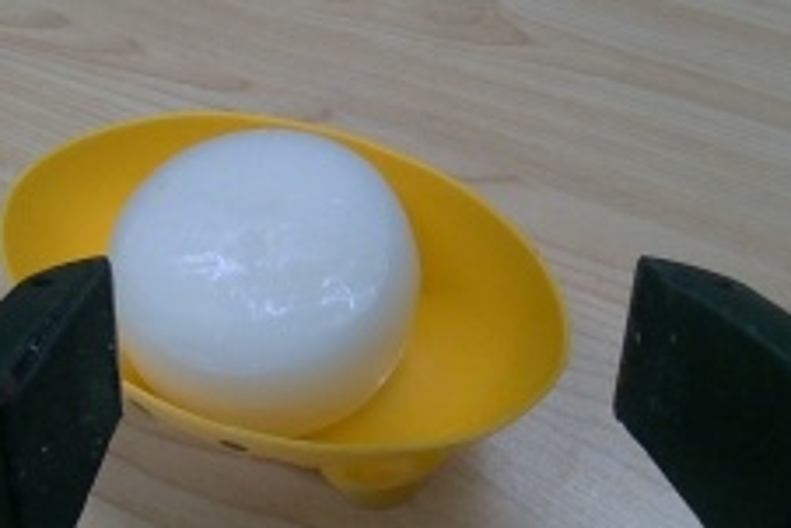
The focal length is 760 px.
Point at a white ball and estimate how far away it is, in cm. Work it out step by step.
Position in the image: (264, 246)
Edge pixels: (112, 239), (411, 314)
Size in pixels = sqrt((411 - 112)^2 + (314 - 239)^2) = 308 px
Actual size: about 6.3 cm
Depth = focal length * actual size / size in pixels = 760 * 6.3 / 308 = 15.5 cm
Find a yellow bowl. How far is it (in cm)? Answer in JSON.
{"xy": [481, 368], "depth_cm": 16.5}
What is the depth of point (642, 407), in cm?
9.6
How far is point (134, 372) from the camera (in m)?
0.156
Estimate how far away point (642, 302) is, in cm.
9.5
